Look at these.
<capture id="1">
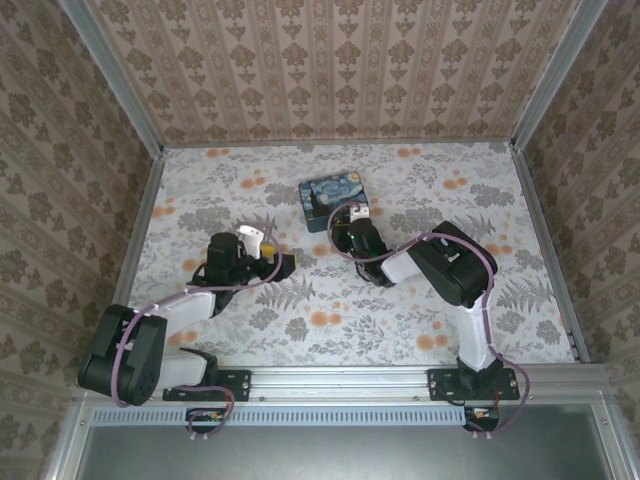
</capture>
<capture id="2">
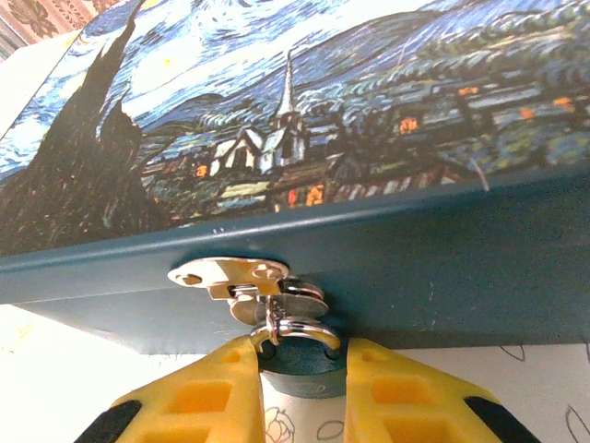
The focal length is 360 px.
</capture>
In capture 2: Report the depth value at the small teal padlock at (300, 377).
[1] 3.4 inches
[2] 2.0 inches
1
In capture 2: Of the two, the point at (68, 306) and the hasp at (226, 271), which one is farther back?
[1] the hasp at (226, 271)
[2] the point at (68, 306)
2
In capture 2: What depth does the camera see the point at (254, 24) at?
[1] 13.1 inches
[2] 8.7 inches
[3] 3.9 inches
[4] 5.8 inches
3
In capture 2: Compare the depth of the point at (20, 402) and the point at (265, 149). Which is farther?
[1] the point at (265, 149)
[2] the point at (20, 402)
2
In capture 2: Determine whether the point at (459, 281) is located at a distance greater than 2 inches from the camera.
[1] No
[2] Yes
2
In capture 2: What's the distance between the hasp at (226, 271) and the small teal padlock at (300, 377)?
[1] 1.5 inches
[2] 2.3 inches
1
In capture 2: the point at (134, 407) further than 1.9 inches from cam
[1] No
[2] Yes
2
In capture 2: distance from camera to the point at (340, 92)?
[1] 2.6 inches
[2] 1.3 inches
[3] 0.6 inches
1
